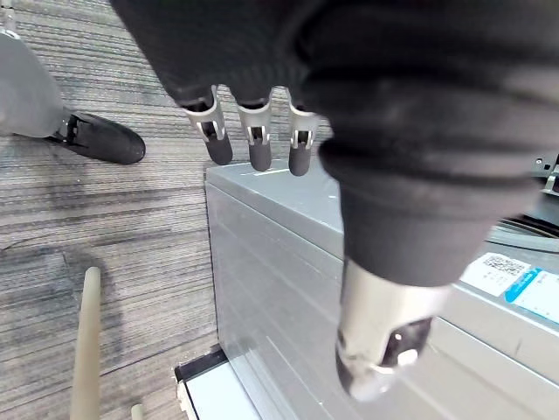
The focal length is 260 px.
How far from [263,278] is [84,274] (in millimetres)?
377

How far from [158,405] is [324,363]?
0.634 m

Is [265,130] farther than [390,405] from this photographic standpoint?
No

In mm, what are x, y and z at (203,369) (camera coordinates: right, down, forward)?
(-218, 400, 697)

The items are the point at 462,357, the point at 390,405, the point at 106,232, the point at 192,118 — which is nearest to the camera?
the point at 192,118

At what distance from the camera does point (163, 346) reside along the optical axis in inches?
25.25

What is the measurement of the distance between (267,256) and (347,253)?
29.3cm

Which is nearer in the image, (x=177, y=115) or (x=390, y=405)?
(x=390, y=405)

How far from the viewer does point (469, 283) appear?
151 mm

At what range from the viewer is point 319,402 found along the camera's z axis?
30.1 cm

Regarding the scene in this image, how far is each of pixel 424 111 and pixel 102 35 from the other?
57.9 cm

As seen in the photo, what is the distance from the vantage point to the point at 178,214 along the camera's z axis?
22.58 inches

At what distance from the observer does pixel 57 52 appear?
40.8 cm

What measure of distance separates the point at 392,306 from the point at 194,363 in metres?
0.783

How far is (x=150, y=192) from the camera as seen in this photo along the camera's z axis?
0.531 metres

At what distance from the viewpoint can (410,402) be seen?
18.8cm

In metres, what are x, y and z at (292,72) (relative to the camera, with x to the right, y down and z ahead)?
(0.001, -0.034, 0.061)

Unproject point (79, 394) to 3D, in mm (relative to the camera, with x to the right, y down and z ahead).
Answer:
(-225, 191, 284)

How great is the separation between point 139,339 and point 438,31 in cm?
73.2

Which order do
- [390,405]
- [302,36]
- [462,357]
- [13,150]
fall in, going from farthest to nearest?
[13,150] → [390,405] → [462,357] → [302,36]

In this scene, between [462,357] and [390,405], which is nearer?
[462,357]

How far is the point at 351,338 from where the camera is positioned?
0.071 m

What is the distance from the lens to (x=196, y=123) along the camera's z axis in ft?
0.417
